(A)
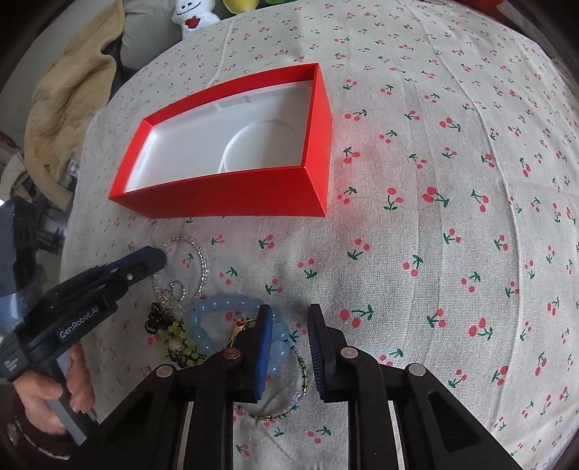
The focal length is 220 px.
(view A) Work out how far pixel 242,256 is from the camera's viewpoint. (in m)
0.148 m, roughly.
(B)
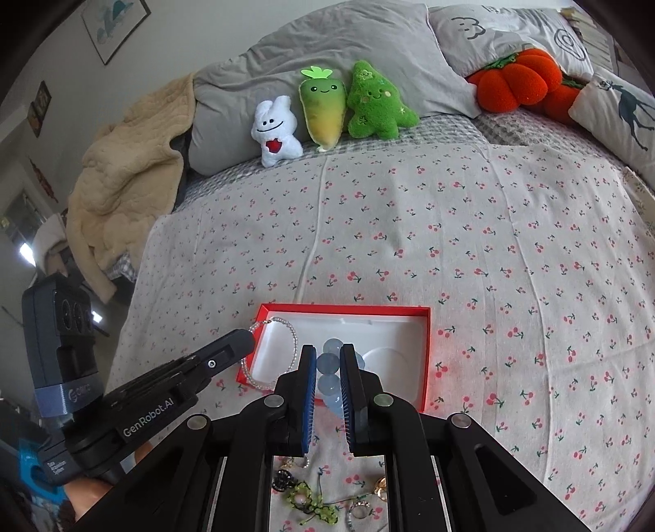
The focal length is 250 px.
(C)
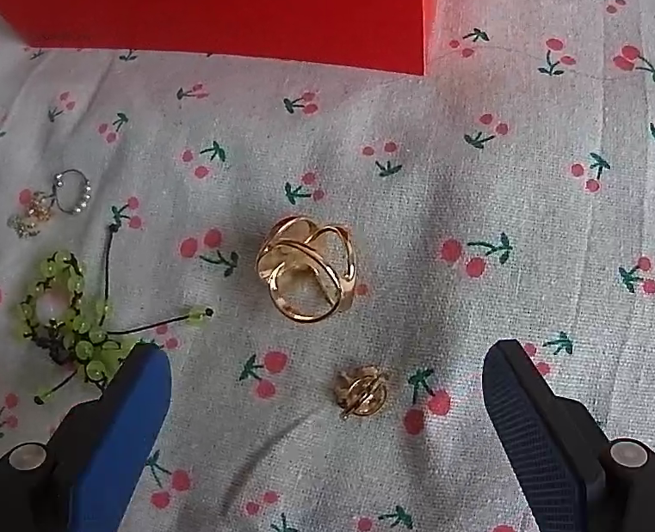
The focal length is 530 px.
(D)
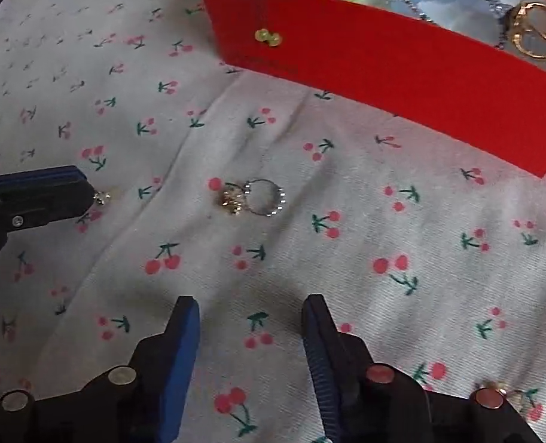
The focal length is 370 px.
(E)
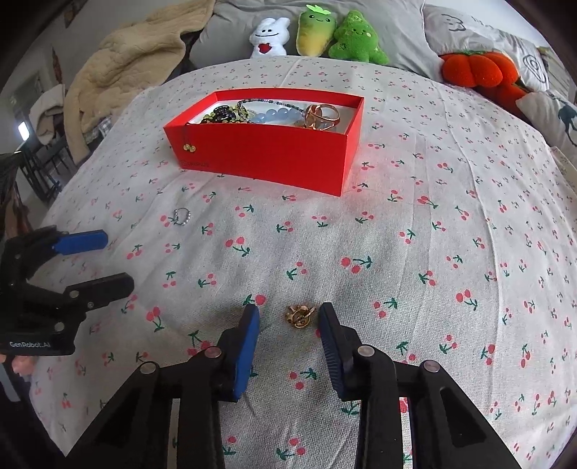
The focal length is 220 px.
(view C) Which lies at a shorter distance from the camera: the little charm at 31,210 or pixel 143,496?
The closer one is pixel 143,496.
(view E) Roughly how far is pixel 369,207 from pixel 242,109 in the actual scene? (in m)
Straight line: 0.156 m.
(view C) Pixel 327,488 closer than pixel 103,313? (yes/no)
Yes
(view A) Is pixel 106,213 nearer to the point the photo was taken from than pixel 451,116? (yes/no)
No
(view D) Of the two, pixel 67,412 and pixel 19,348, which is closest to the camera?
pixel 67,412
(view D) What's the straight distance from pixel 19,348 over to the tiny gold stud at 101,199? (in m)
roughly 0.082 m
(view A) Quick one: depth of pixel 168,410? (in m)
0.047 m, roughly.
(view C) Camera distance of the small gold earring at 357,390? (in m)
Its depth is about 0.138 m.
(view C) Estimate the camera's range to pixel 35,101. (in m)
It's about 0.185 m away.
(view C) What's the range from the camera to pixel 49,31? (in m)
It's roughly 0.181 m from the lens.
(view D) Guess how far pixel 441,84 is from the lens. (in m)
Pixel 441,84 sits about 0.129 m away.
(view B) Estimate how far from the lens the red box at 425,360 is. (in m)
0.196 m, roughly.
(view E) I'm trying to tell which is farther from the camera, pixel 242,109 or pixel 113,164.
pixel 113,164
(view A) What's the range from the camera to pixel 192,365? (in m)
About 0.138 m from the camera.
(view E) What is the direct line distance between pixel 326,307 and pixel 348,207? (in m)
Somewhere around 0.084 m.
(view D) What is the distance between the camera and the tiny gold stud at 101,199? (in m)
It's 0.161 m away.
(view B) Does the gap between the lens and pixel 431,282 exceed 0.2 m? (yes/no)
Yes
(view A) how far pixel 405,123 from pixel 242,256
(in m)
About 0.159 m apart.
